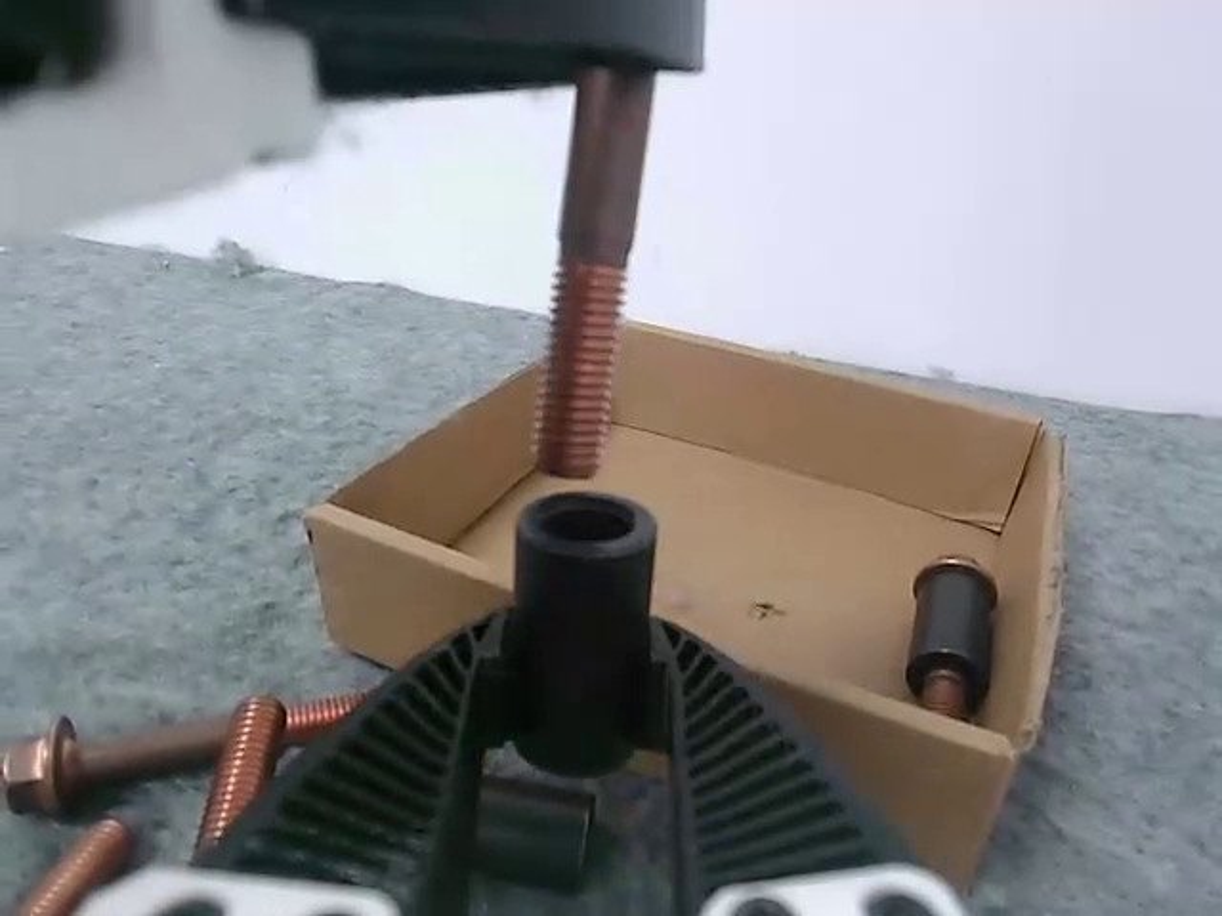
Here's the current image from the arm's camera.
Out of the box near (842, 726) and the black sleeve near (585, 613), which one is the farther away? Between the box near (842, 726) and the black sleeve near (585, 613), the object deeper in the scene is the box.
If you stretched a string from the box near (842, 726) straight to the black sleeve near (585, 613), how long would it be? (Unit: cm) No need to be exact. The estimated distance from the black sleeve near (585, 613) to the box near (842, 726) is 7 cm.
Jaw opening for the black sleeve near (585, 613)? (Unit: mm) The black sleeve near (585, 613) is roughly 19 mm across.
